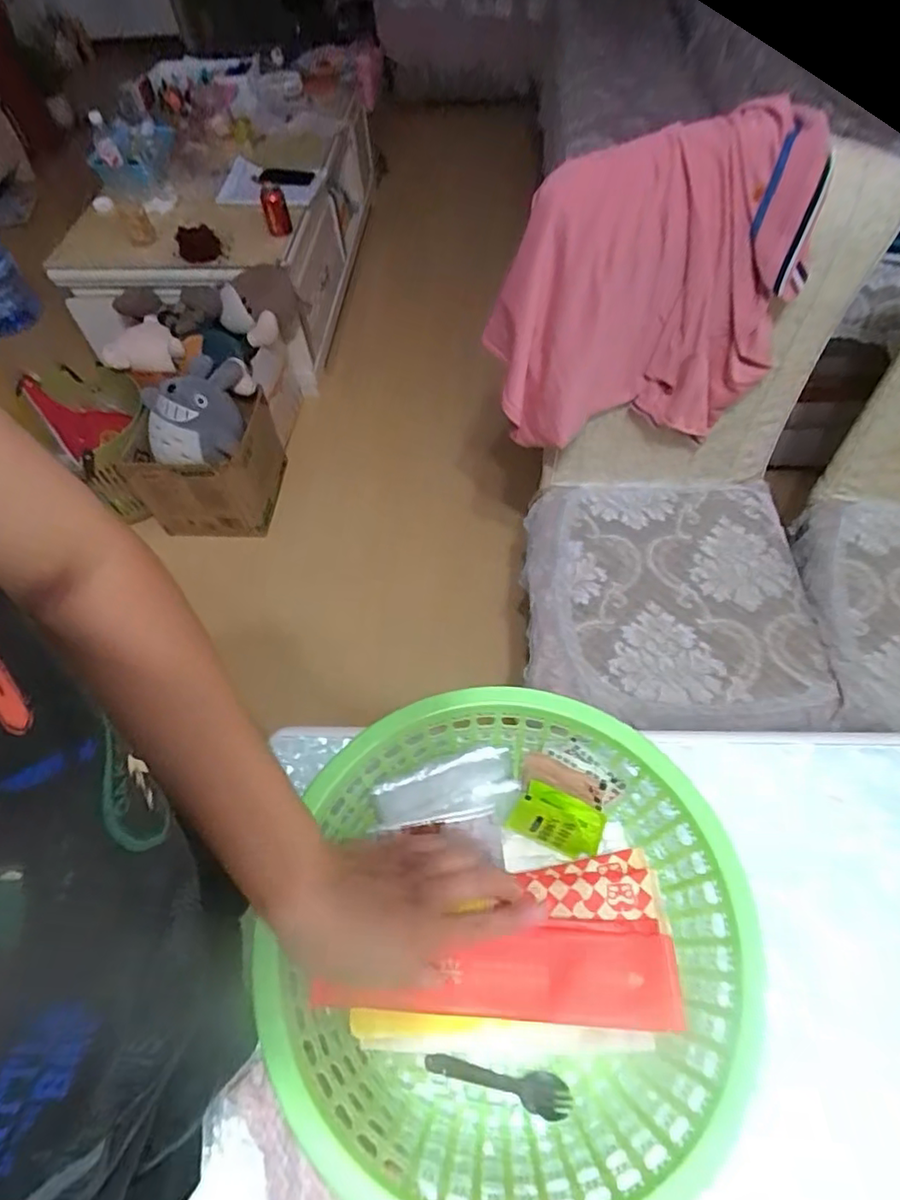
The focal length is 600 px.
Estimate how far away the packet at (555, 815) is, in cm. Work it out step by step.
Edges: (515, 802), (601, 840)
Physical size ~ 7.6 cm
Apparent size = sqrt((601 - 515)**2 + (840 - 802)**2) = 94 px
Distance from the camera = focal length * physical size / apparent size = 600 * 7.6 / 94 = 48.5 cm
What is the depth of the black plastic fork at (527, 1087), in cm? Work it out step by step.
Edges: (426, 1055), (569, 1114)
Physical size ~ 11.0 cm
Apparent size = sqrt((569 - 426)**2 + (1114 - 1055)**2) = 155 px
Distance from the camera = focal length * physical size / apparent size = 600 * 11.0 / 155 = 42.6 cm
